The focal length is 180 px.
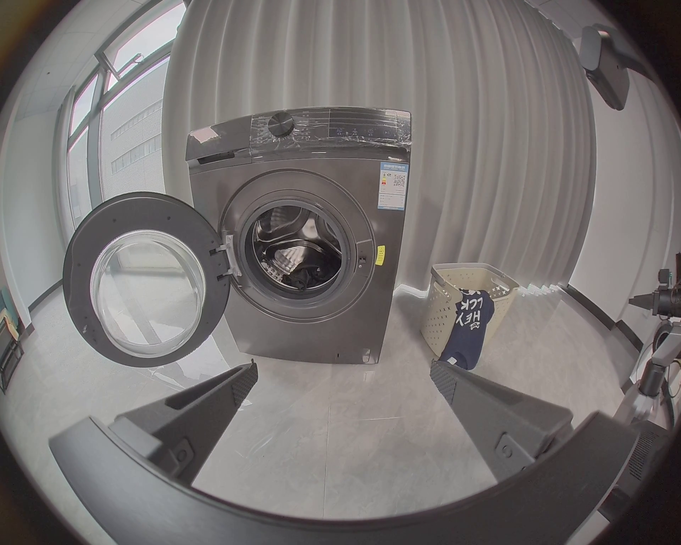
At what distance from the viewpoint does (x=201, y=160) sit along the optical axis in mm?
364

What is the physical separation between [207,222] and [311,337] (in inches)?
19.07

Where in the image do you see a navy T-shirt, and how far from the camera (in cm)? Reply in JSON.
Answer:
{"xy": [471, 333], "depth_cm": 54.5}

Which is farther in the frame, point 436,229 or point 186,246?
point 436,229

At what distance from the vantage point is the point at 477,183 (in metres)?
0.823

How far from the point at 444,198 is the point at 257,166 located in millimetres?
923

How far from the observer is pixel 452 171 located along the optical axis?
0.804 meters

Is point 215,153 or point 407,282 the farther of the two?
point 407,282

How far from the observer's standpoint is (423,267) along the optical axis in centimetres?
110.3

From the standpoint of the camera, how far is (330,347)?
2.098 ft

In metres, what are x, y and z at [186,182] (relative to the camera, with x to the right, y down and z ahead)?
(-0.916, -0.533, 0.818)

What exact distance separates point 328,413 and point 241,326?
0.439 meters

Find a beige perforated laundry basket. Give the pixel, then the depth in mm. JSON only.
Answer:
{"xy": [445, 306], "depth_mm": 641}

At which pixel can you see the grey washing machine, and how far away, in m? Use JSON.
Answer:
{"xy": [312, 256], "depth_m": 0.750}

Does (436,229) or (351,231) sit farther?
(436,229)

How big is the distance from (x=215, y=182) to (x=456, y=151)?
1.087m

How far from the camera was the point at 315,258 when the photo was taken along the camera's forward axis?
729mm

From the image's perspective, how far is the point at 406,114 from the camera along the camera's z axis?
0.317 metres

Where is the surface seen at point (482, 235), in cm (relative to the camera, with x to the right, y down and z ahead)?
(91.5, -23.4, 98.5)

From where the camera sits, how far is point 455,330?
22.01 inches
